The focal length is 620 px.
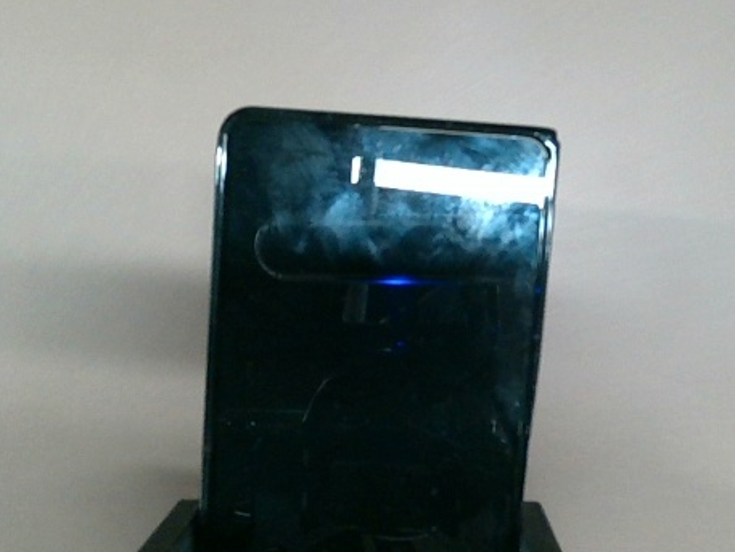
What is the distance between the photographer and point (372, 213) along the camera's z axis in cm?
12.9

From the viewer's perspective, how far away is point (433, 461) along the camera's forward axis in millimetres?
131

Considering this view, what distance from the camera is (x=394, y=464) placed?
0.132 m

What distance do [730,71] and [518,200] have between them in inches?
4.85

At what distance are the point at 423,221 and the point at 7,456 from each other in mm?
174

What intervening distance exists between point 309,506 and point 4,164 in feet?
0.516

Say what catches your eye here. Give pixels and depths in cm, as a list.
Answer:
- phone (375, 358): 13.0 cm

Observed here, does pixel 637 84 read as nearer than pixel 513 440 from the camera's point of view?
No

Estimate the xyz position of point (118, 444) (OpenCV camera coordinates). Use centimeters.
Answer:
(-8.3, 5.7, 21.1)

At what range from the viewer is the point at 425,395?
130mm

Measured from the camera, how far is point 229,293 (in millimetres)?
132

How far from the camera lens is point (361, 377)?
0.429 ft

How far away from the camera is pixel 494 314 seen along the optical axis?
0.422 feet

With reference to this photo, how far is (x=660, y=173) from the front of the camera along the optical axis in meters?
0.200

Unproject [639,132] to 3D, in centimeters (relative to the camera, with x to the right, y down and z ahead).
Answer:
(8.9, -4.7, 20.0)

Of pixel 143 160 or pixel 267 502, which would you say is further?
pixel 143 160

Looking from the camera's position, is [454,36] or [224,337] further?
[454,36]

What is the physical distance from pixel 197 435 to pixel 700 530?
17.4 cm
